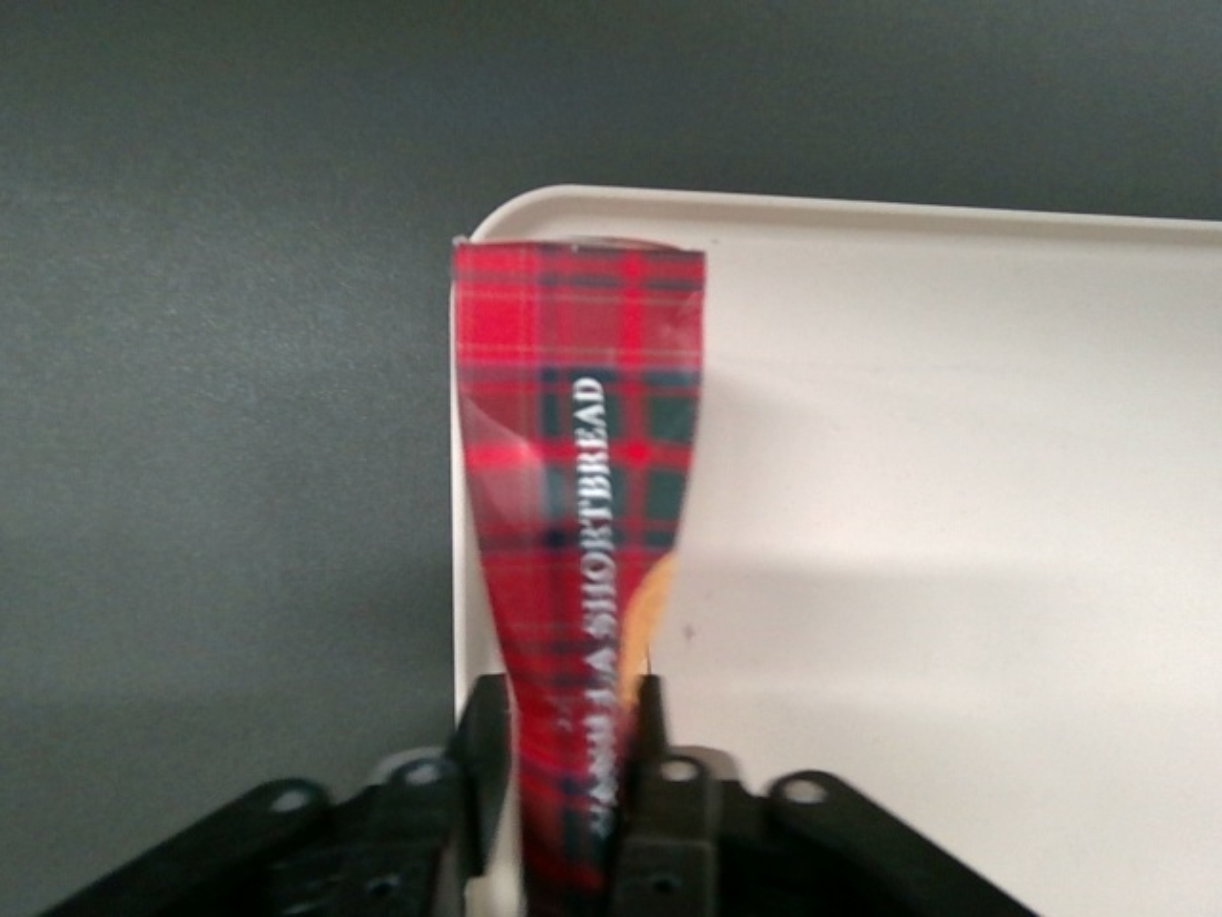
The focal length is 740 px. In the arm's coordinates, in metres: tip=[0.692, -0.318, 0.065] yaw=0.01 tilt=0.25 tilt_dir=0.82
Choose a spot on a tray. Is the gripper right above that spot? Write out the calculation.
Tray: at (948, 602)
Where the gripper would land: (561, 705)
Error right in the image ≈ 0.127 m
Error up in the image ≈ 0.009 m
Image right, in the arm's axes = (cos(yaw), sin(yaw)) = (cos(0.01), sin(0.01)) = (1.000, 0.010)
Image up, in the arm's axes = (-sin(yaw), cos(yaw)) = (-0.010, 1.000)
Move = error right * image right + error up * image up = 0.127 * (1.000, 0.010) + 0.009 * (-0.010, 1.000) = (0.127, 0.010) m
New position = tip + move = (0.692, -0.318) + (0.127, 0.010) = (0.819, -0.308) m
Distance to move = sqrt(0.127^2 + 0.010^2) = 0.127 m
Lined up (within 0.02 m)? 0.127 >= 0.02, so no
